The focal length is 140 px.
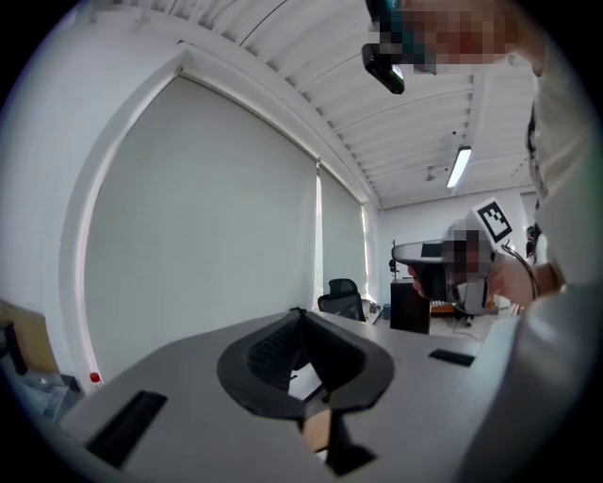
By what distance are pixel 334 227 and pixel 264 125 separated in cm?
149.0

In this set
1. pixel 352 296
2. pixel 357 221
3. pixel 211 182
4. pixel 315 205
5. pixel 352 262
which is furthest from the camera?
pixel 357 221

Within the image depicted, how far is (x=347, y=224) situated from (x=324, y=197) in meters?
0.72

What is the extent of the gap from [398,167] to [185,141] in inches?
120.25

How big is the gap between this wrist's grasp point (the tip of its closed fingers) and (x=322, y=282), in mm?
1560

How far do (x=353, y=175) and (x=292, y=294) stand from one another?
210.0cm

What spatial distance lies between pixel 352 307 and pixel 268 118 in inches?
80.33

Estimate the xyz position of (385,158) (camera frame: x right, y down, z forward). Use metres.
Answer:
(1.440, -1.415, 1.999)

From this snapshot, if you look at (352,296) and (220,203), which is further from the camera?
(352,296)

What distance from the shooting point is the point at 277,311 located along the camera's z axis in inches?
43.36

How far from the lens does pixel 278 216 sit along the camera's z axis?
121.0cm

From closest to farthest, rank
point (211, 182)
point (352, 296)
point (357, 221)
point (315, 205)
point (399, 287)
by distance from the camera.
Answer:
point (211, 182) < point (399, 287) < point (352, 296) < point (315, 205) < point (357, 221)

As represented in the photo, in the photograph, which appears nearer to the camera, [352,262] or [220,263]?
[220,263]

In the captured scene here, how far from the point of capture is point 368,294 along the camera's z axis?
2779 millimetres

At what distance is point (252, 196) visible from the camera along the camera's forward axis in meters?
1.03

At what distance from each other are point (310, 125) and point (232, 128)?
90.0 cm

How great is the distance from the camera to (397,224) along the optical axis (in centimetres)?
329.8

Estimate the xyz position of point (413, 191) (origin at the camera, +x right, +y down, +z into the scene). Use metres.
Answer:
(2.749, -1.215, 2.854)

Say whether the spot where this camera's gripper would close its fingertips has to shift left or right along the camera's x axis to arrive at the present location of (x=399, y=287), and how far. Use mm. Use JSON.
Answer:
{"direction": "right", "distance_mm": 908}

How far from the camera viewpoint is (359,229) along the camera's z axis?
2747 mm

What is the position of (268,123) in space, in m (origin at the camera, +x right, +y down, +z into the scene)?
(-0.325, -1.186, 1.166)

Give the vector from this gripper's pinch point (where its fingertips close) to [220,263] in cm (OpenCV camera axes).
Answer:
(-49.8, 8.2, 69.7)

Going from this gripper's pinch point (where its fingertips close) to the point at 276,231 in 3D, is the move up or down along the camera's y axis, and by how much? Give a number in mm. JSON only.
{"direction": "up", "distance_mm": 138}

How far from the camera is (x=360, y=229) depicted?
2.80 metres

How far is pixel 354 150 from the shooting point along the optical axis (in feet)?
6.35

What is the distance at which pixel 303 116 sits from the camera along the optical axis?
4.046 ft

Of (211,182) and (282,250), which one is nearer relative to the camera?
(211,182)
